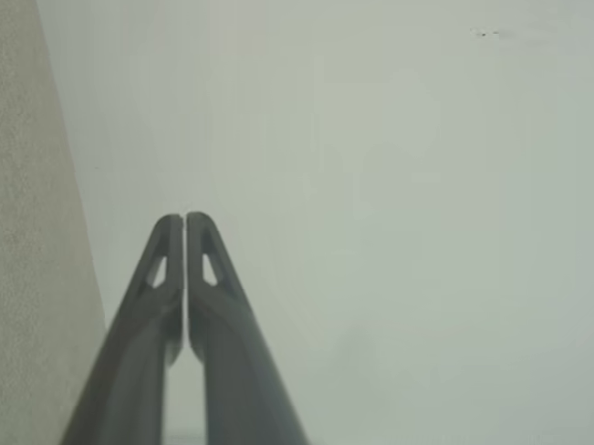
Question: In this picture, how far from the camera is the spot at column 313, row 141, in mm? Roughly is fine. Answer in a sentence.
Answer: As far as I can tell, the spot at column 313, row 141 is 659 mm from the camera.

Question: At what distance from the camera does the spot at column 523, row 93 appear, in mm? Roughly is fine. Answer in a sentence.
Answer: The spot at column 523, row 93 sits 654 mm from the camera.

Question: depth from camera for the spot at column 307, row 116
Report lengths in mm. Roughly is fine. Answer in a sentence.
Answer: In camera coordinates, the spot at column 307, row 116 has a depth of 633 mm.

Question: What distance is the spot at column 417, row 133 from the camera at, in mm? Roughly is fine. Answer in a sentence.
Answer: As far as I can tell, the spot at column 417, row 133 is 673 mm from the camera.

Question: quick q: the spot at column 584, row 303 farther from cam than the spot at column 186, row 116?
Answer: Yep.

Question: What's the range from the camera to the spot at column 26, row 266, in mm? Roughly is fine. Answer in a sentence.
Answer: As far as I can tell, the spot at column 26, row 266 is 256 mm from the camera.

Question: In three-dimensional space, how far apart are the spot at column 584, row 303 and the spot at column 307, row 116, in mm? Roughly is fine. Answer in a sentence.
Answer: The distance separating the spot at column 584, row 303 and the spot at column 307, row 116 is roughly 607 mm.

